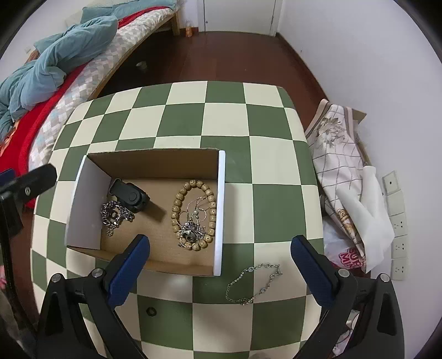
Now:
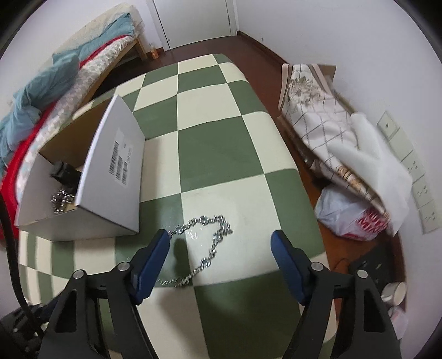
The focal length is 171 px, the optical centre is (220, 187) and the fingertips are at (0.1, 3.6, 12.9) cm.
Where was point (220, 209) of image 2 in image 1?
[279, 259]
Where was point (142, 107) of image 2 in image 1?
[210, 134]
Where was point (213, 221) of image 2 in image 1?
[273, 266]
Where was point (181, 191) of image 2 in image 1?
[254, 242]
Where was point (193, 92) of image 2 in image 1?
[265, 140]
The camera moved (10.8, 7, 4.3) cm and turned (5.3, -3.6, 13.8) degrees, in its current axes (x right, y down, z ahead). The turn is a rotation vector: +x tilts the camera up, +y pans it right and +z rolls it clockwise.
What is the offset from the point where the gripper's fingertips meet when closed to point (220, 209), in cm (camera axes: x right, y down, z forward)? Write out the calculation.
In image 1: (279, 259)
Lens distortion: too large to triangulate
Estimated depth ≈ 13.9 cm
Right of the camera = (x - centre x) × depth / focal length = (220 - 220) × 13.9 / 171 = 0.0 cm
Down from the camera = (y - centre y) × depth / focal length = (209 - 187) × 13.9 / 171 = 1.8 cm
Offset = (right, down, depth) - fingertips = (0.0, 1.8, 13.9) - (0.1, 3.6, 12.9) = (-0.1, -1.8, 1.0) cm
Would closing now pinch that exact spot? maybe
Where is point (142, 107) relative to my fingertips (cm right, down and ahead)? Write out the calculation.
In image 1: (210, 134)
Lens distortion: too large to triangulate
Estimated depth ≈ 22.5 cm
Right of the camera ≈ -12.2 cm
Down from the camera ≈ -12.5 cm
Offset = (right, down, depth) - fingertips = (-12.2, -12.5, 22.5) - (0.1, 3.6, 12.9) = (-12.3, -16.1, 9.6) cm
Would closing now pinch that exact spot? no
